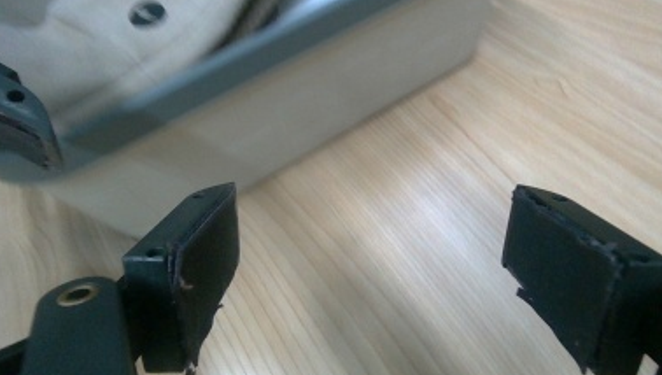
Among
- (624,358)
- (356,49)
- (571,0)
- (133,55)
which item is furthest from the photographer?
(571,0)

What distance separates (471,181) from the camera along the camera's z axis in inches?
7.75

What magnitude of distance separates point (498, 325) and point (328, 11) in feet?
0.477

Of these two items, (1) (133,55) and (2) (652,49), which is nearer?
(1) (133,55)

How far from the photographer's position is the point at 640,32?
0.233 m

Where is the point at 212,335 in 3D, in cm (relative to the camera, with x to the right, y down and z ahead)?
(-5.5, 6.8, 17.5)

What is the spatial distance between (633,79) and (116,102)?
0.865ft

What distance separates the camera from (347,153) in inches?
8.55

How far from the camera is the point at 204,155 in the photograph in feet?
0.558

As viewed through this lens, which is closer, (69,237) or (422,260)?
(422,260)

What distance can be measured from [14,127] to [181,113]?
2.40 inches

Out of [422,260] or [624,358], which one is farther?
[422,260]

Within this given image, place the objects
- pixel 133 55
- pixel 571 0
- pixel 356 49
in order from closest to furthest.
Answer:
pixel 133 55, pixel 356 49, pixel 571 0

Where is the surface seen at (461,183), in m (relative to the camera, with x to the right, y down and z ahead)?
(0.068, -0.002, 0.197)

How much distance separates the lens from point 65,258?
0.207 m

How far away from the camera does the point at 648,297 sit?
2.50 inches

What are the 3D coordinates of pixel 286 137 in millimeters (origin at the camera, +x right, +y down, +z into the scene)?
(-22, -25, 193)

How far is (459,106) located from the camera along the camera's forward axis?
0.224 m

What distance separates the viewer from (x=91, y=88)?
141 millimetres

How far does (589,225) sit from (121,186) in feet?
0.531

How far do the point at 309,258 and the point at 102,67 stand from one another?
0.392 feet

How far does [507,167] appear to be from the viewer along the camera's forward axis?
19.8cm
